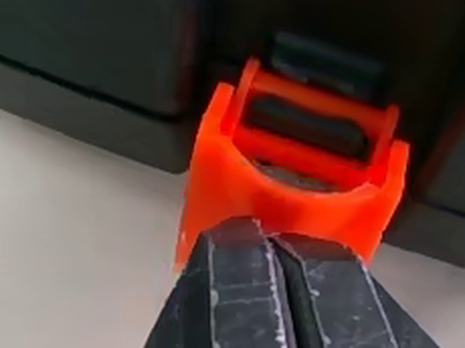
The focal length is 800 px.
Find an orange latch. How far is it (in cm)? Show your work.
Position in the image: (352, 201)
Endpoints: (192, 158), (401, 193)
Size in the image = sqrt((401 - 192)^2 + (193 - 158)^2) = 212 px
Actual size ≈ 2.8 cm
Depth = focal length * actual size / size in the image = 800 * 2.8 / 212 = 10.6 cm
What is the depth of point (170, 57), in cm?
10.6
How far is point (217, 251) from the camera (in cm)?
9.0
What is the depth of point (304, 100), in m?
0.11
